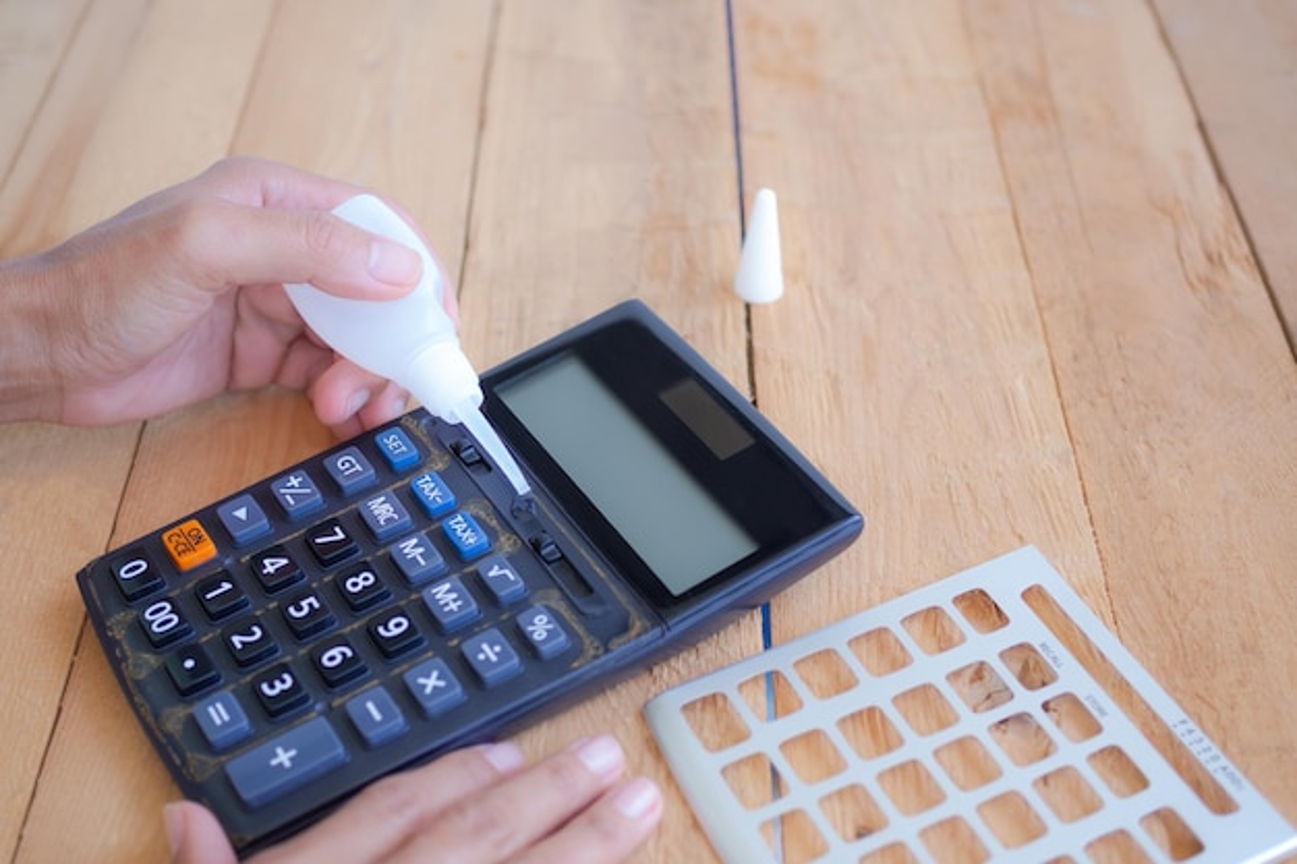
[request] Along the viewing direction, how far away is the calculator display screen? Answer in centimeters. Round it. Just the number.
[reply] 52
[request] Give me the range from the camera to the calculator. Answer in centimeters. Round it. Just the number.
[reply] 49
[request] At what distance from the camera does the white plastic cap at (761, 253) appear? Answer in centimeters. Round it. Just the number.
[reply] 58
